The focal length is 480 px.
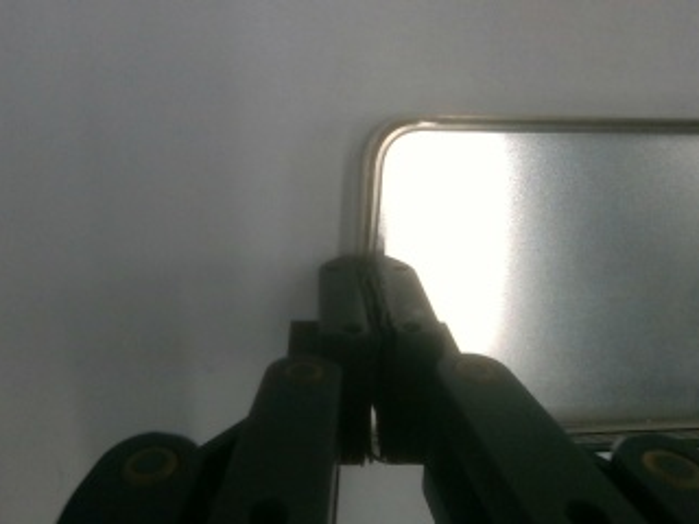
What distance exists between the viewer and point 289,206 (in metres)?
0.101

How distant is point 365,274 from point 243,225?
0.092 feet

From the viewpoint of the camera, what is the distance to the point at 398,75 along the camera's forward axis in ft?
0.319

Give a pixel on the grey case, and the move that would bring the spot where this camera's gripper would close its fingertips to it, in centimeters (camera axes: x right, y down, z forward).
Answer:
(601,271), offset (5.8, -0.4, 0.4)

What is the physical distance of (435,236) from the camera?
4.25 inches

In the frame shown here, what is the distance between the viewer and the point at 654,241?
11.7 centimetres

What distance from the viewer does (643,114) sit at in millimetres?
108

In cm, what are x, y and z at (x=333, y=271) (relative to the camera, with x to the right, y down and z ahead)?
(-0.4, 0.2, 10.3)

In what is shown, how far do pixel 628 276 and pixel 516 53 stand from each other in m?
0.060

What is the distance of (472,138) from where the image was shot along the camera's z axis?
103mm

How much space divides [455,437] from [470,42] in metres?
0.077

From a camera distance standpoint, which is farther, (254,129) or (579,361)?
(579,361)

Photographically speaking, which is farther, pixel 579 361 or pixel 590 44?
pixel 579 361

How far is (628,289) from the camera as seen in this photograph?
0.392ft

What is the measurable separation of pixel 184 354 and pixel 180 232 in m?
0.029

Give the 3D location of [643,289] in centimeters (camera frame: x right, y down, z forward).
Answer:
(7.2, 0.7, 12.0)

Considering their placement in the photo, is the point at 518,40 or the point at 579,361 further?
the point at 579,361

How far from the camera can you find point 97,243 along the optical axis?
9.7 cm
